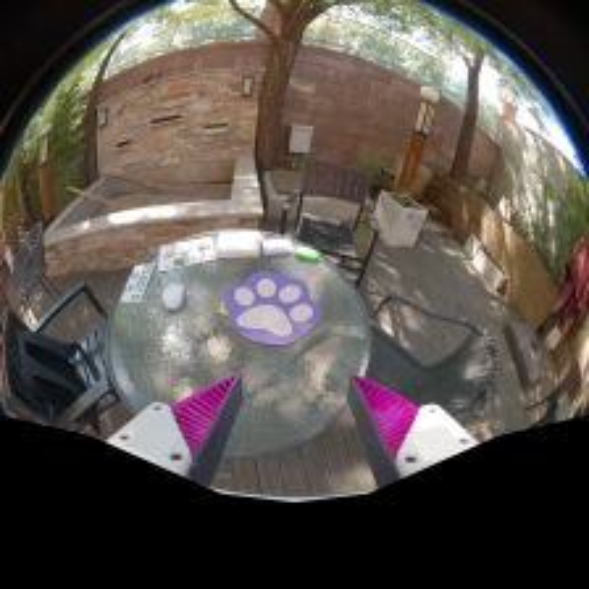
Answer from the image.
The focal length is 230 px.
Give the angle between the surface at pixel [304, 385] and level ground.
0°

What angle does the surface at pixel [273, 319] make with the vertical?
90°

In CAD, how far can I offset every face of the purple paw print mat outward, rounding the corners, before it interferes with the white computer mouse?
117 millimetres

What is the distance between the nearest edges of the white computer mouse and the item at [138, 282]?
94 millimetres

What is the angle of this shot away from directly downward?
45°

